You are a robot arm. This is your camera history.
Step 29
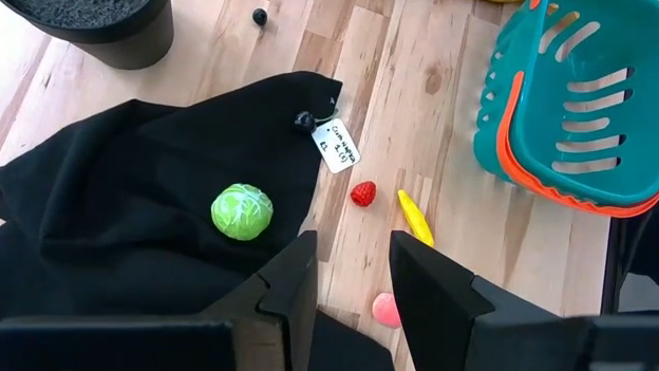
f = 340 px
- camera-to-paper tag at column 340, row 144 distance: 35.3 centimetres
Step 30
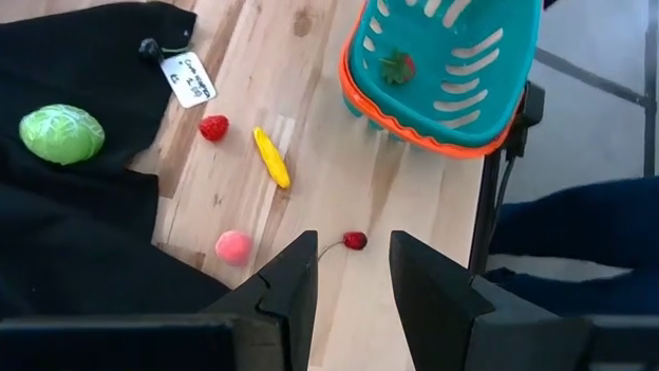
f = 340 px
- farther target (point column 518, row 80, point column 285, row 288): point column 518, row 80
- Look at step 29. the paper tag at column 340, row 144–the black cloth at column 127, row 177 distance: 19.9 centimetres
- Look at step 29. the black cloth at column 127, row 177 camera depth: 29.6 centimetres
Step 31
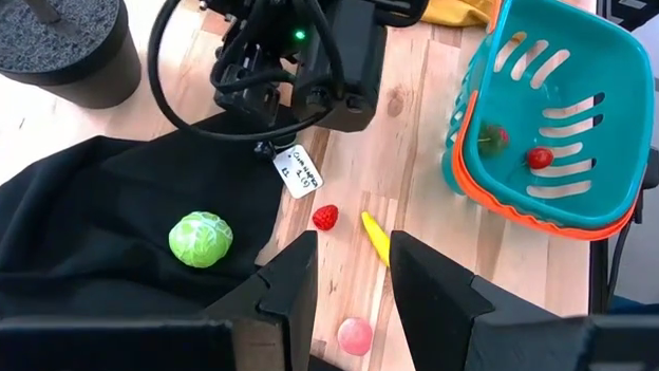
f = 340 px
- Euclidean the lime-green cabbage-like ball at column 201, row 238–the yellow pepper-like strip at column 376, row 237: 16.5 centimetres
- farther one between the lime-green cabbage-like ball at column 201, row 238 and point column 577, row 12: point column 577, row 12
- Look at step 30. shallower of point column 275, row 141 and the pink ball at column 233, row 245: the pink ball at column 233, row 245
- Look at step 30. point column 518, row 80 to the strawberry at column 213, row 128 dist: 28.5 centimetres
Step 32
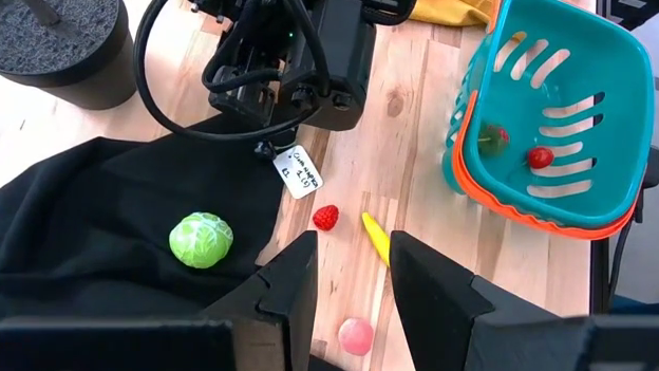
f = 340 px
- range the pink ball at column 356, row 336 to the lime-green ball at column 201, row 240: 16.5 centimetres
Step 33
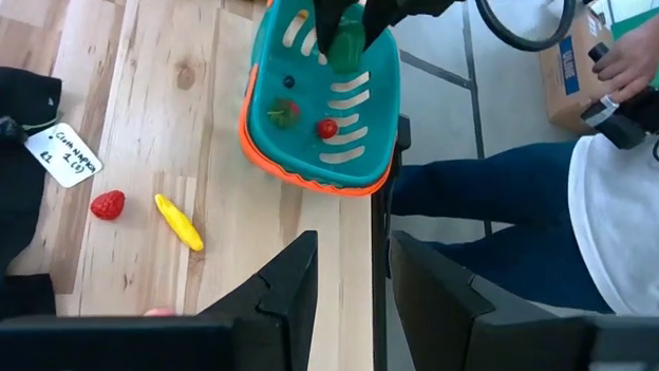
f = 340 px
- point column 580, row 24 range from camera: 272.7 centimetres
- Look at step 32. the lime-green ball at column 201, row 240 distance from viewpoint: 28.9 centimetres
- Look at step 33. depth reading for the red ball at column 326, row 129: 43.1 centimetres
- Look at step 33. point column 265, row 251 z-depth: 37.7 centimetres
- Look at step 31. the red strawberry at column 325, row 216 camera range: 33.7 centimetres
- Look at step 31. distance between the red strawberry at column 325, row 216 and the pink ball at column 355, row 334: 11.3 centimetres
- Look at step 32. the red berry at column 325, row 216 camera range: 33.7 centimetres
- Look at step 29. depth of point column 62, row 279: 25.3 centimetres
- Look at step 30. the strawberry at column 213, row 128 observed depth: 31.9 centimetres
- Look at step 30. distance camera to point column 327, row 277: 34.1 centimetres
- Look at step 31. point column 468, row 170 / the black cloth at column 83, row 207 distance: 34.0 centimetres
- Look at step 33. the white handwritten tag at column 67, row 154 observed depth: 29.5 centimetres
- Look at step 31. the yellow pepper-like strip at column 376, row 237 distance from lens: 34.3 centimetres
